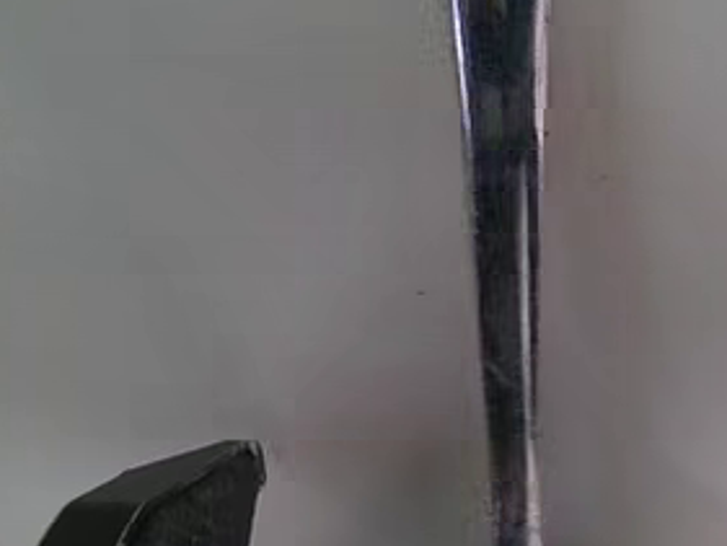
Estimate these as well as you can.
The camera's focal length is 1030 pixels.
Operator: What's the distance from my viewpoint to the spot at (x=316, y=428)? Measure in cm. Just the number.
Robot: 10.6
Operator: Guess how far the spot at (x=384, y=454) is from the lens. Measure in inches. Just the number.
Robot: 4.2
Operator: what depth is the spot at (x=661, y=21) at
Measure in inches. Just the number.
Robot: 3.5
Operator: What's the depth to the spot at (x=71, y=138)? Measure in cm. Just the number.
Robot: 9.4
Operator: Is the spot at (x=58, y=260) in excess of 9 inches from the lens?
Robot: no
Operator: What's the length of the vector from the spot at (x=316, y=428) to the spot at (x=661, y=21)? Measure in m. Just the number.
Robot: 0.051
